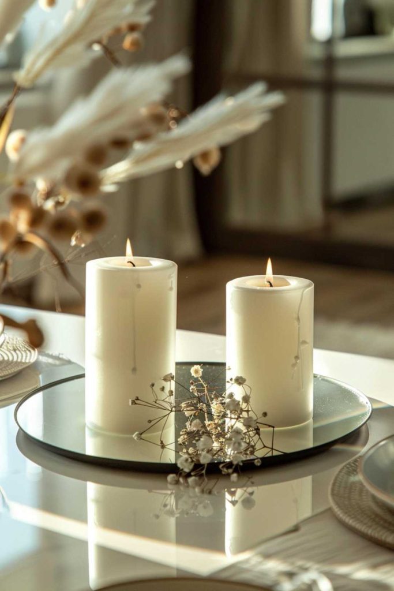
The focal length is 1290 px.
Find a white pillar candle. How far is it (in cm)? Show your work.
Position in the image: (127, 339)
Edges: (119, 433), (137, 257)
Size in pixels = sqrt((137 - 119)^2 + (433 - 257)^2) = 177 px
Real size ≈ 14.3 cm
Depth = focal length * real size / size in pixels = 1290 * 14.3 / 177 = 104.2 cm
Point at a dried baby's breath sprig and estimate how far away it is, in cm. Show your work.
Position in the image: (210, 427)
Edges: (137, 396), (280, 452)
Size in pixels = sqrt((280 - 137)^2 + (452 - 396)^2) = 154 px
Real size ≈ 12.3 cm
Depth = focal length * real size / size in pixels = 1290 * 12.3 / 154 = 103.0 cm
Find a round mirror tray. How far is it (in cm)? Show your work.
Position in the image: (124, 451)
Edges: (18, 425), (369, 416)
Size in pixels = sqrt((369 - 18)^2 + (425 - 416)^2) = 351 px
Real size ≈ 29.5 cm
Depth = focal length * real size / size in pixels = 1290 * 29.5 / 351 = 108.4 cm
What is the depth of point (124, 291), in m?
1.037
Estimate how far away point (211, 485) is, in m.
0.996
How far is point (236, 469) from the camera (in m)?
1.017
